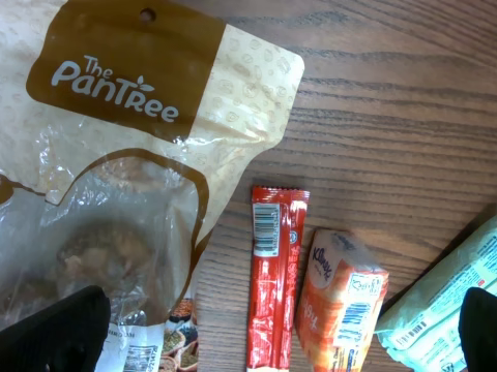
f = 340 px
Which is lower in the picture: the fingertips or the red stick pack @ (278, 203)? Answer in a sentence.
In the picture, the fingertips appear lower than the red stick pack @ (278, 203).
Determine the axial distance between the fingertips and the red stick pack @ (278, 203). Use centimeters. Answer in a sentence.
Only counting the approach direction, the red stick pack @ (278, 203) is forward of the fingertip plane by 10 centimeters.
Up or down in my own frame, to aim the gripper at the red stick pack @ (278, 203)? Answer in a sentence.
In the gripper's own frame, the vertical direction toward the red stick pack @ (278, 203) is down.
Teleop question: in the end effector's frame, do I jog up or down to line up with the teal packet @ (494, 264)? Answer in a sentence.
To aim directly at the teal packet @ (494, 264), the end effector must shift, in its own frame, down.
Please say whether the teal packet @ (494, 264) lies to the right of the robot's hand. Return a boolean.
true
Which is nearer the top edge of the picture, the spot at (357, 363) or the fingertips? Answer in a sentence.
The fingertips are closer to the top edge than the spot at (357, 363).
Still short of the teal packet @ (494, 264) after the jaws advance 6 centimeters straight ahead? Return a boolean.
true
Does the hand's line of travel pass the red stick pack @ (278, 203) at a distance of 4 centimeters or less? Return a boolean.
true
